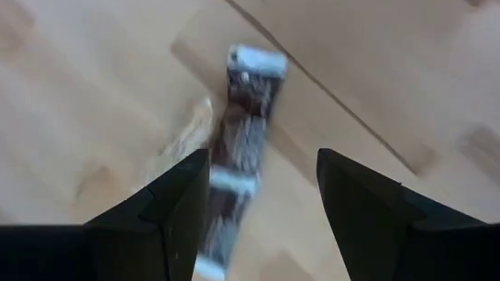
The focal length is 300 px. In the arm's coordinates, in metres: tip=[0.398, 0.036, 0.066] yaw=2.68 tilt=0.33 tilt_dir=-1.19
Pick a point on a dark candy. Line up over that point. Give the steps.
Dark candy: pixel (243, 129)
Where the gripper would land: (289, 130)
Error right in the image ≈ -0.025 m
Error up in the image ≈ 0.001 m
Image right, in the arm's axes = (cos(yaw), sin(yaw)) = (cos(2.68), sin(2.68)) = (-0.895, 0.445)
Image up, in the arm's axes = (-sin(yaw), cos(yaw)) = (-0.445, -0.895)
Move = error right × image right + error up × image up = -0.025 × (-0.895, 0.445) + 0.001 × (-0.445, -0.895) = (0.022, -0.012) m
Target = tip + move = (0.398, 0.036) + (0.022, -0.012) = (0.420, 0.024) m
Distance to move = √(0.022² + (-0.012)²) = 0.025 m
Lined up before the move (within 0.02 m)? 0.025 ≥ 0.02, so no
